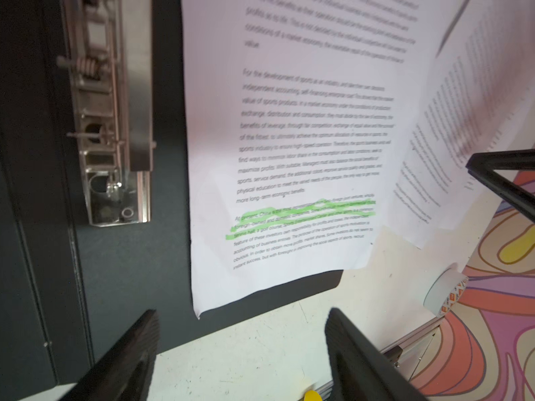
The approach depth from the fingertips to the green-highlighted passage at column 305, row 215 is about 3.8 inches.
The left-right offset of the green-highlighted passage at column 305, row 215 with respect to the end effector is 2.3 inches right.
